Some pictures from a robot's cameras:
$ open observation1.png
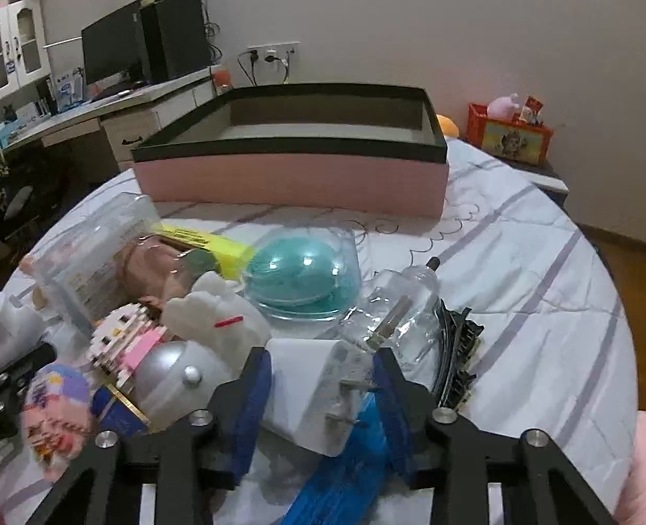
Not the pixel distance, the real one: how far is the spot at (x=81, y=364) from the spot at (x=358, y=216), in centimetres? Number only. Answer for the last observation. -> 21.8
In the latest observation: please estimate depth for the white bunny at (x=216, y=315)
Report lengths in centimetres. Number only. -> 12.6
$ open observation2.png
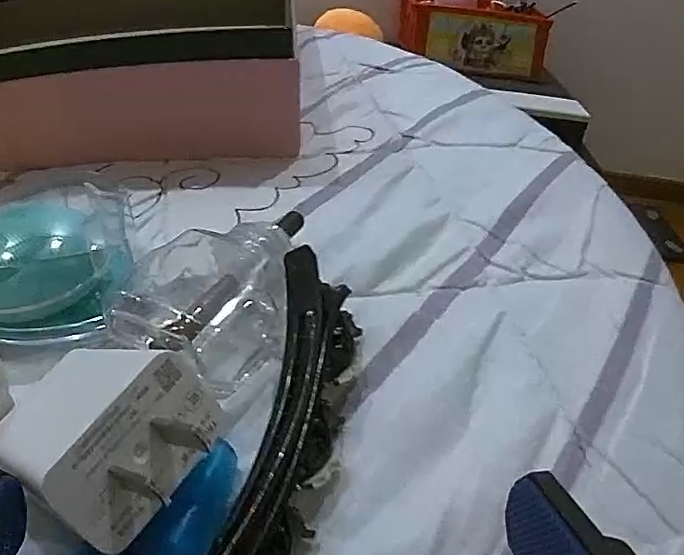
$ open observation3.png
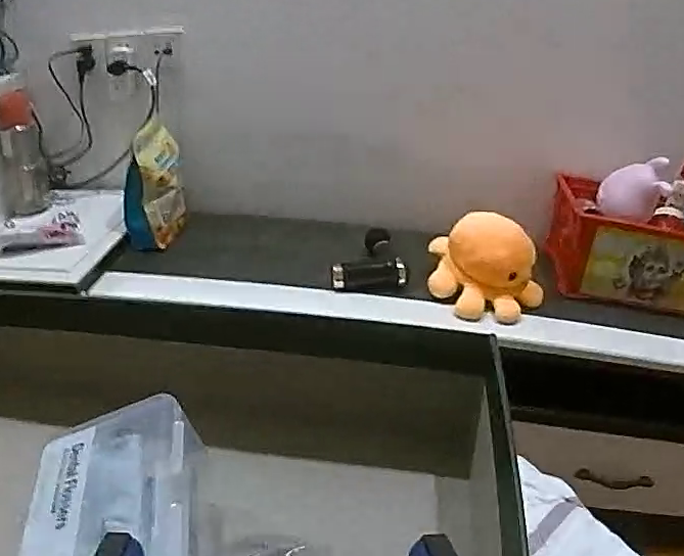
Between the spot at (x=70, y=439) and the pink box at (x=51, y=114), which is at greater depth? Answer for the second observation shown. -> pink box at (x=51, y=114)
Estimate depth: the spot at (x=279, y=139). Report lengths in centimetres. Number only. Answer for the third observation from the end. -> 22.6
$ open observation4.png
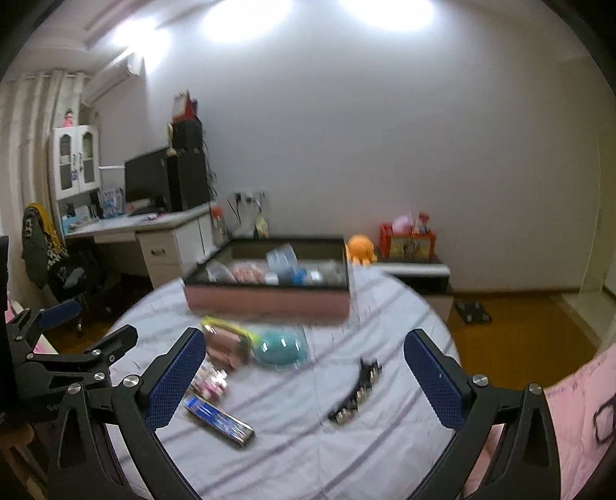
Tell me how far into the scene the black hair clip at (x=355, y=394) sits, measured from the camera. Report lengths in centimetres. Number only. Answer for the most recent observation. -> 21.5
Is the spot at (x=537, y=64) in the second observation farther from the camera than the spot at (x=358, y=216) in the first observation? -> Yes
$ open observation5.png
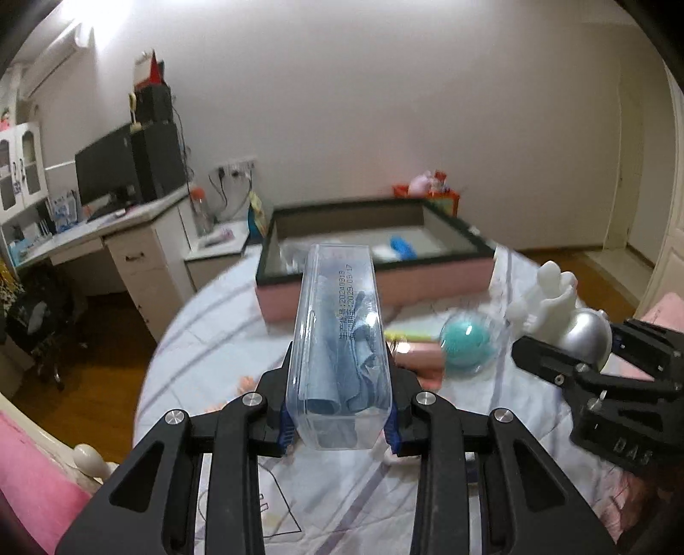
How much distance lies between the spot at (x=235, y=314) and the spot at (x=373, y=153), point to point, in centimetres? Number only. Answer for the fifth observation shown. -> 129.0
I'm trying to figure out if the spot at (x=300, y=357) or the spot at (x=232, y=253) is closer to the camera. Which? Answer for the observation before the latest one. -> spot at (x=300, y=357)
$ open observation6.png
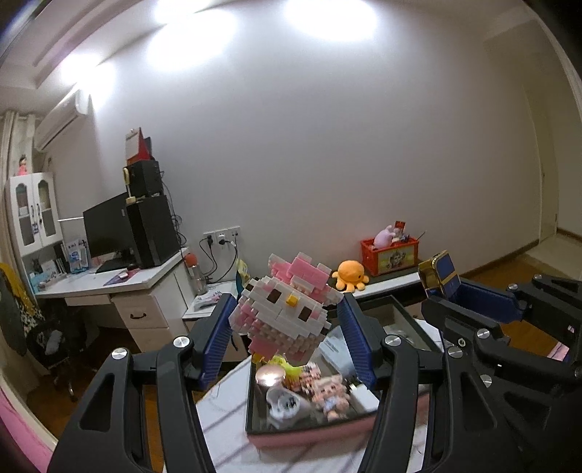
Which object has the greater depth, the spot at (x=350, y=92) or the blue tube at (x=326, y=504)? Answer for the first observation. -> spot at (x=350, y=92)
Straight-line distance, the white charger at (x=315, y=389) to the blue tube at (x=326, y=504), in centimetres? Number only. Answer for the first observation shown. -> 4.8
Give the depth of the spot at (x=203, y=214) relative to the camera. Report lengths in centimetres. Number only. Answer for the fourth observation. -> 139.1
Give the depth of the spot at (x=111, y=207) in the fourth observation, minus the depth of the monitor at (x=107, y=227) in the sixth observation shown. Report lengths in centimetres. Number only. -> 50.4
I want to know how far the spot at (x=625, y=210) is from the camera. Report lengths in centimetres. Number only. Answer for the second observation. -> 24.3
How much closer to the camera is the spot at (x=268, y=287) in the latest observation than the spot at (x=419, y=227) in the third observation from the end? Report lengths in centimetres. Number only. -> 126.0
